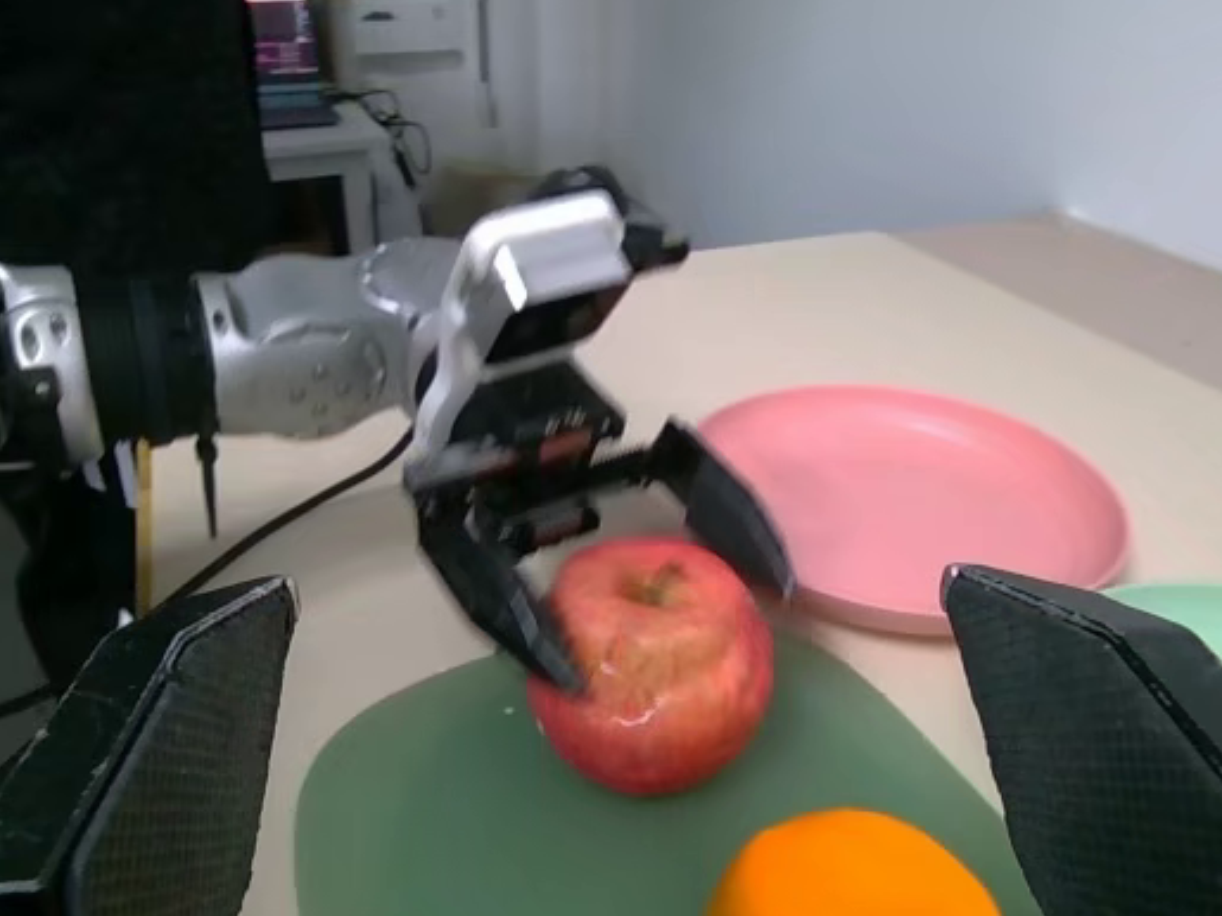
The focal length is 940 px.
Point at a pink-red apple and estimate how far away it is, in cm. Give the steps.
Position in the image: (670, 639)
Edges: (624, 790), (685, 541)
Size in pixels = sqrt((685 - 624)^2 + (790 - 541)^2) = 256 px
True size: about 7.8 cm
Depth = focal length * true size / size in pixels = 940 * 7.8 / 256 = 28.6 cm
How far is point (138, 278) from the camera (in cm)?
31.6
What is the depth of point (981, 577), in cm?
9.5
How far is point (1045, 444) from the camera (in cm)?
45.0
